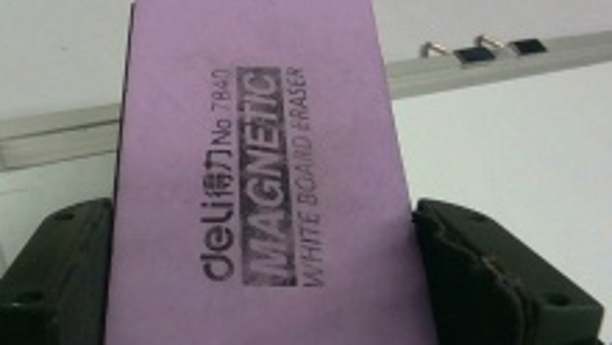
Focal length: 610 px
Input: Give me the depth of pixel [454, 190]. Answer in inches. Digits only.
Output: 8.6
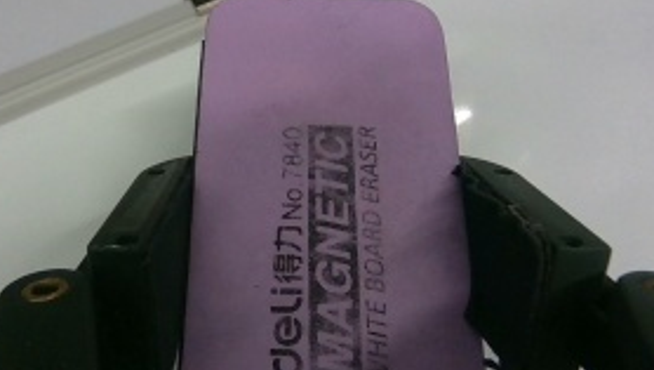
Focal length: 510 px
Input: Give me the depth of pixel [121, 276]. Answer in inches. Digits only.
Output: 2.5
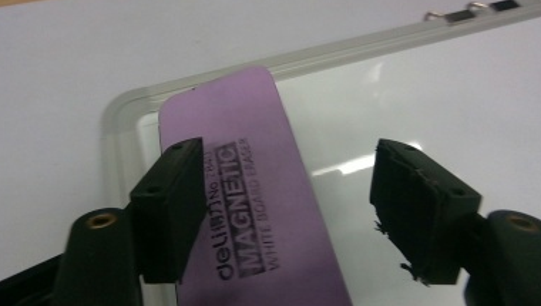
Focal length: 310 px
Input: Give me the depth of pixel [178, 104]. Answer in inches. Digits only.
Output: 4.7
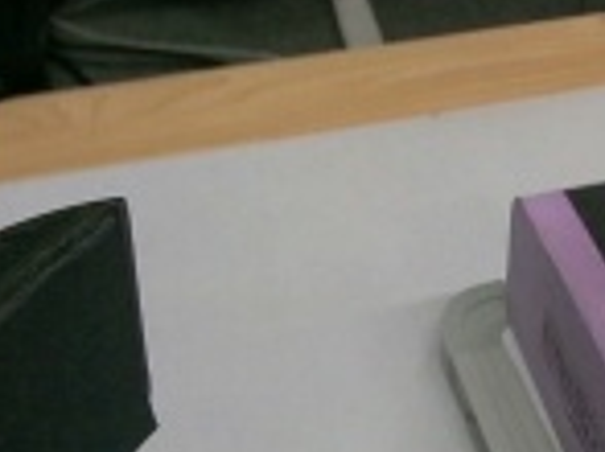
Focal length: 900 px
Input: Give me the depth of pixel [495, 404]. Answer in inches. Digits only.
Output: 9.5
